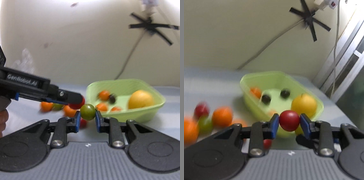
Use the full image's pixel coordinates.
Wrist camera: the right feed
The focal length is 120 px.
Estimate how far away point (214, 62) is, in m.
0.312
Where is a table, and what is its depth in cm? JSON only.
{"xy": [200, 82], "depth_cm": 24.0}
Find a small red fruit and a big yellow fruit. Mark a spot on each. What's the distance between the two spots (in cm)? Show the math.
Small red fruit: pixel (289, 120), depth ≈ 13.4 cm
Big yellow fruit: pixel (304, 104), depth ≈ 27.5 cm
Gap in the image plane ≈ 3.3 cm
Depth gap = 27.5 − 13.4 = 14.1 cm
Total distance = √(gap in the image plane² + depth gap²) = √(3.3² + 14.1²) = 14.5 cm
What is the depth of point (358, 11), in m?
0.461
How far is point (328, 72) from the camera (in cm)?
63.4
